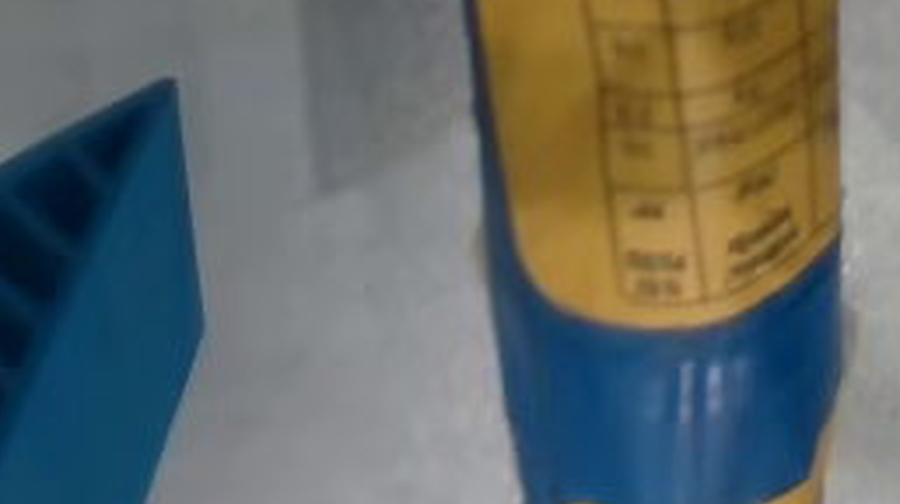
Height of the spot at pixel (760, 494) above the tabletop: 3 cm
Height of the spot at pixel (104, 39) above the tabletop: 0 cm
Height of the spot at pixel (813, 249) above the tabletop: 3 cm
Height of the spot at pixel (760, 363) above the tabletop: 3 cm
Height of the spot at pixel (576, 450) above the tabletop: 3 cm
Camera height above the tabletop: 19 cm
